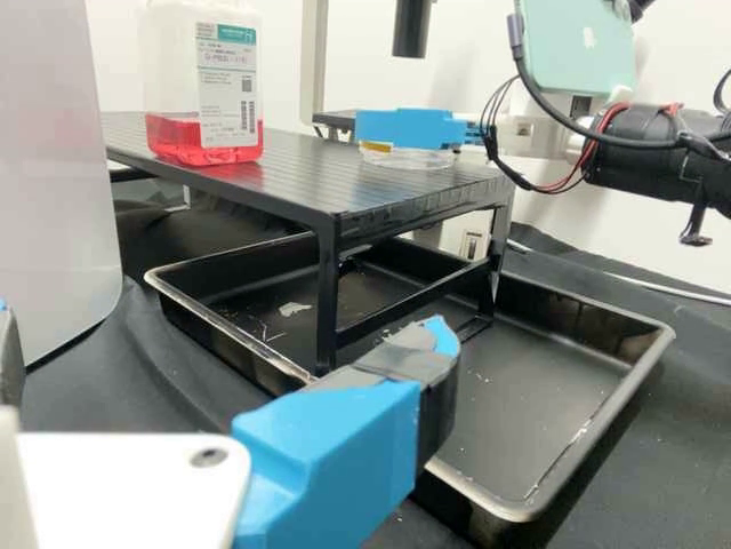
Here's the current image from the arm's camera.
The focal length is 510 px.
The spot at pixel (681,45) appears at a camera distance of 63 centimetres.
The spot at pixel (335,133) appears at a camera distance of 69 centimetres.
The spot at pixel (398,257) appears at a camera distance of 63 centimetres.
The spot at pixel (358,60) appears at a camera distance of 91 centimetres.
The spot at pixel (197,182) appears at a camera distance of 39 centimetres.
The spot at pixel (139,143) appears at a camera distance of 48 centimetres.
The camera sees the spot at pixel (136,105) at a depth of 107 centimetres.
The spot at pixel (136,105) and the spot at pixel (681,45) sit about 97 centimetres from each other.
